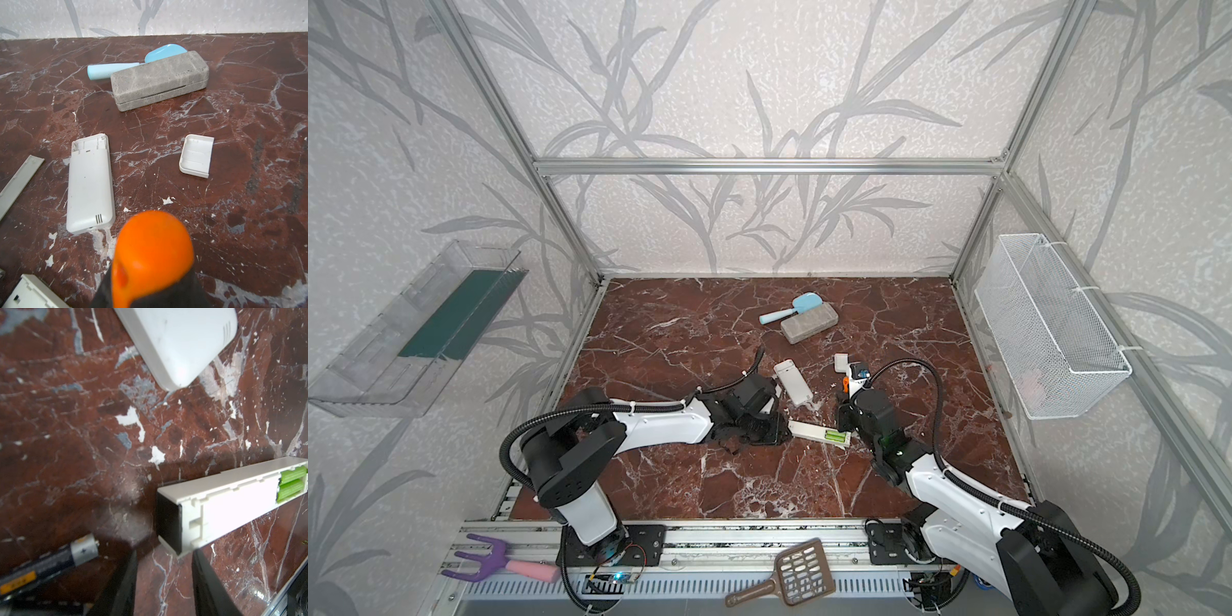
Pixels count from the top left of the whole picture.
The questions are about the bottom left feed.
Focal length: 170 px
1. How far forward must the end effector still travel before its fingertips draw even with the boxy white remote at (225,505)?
Roughly 12 mm.
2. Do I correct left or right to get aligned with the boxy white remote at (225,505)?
That's right.
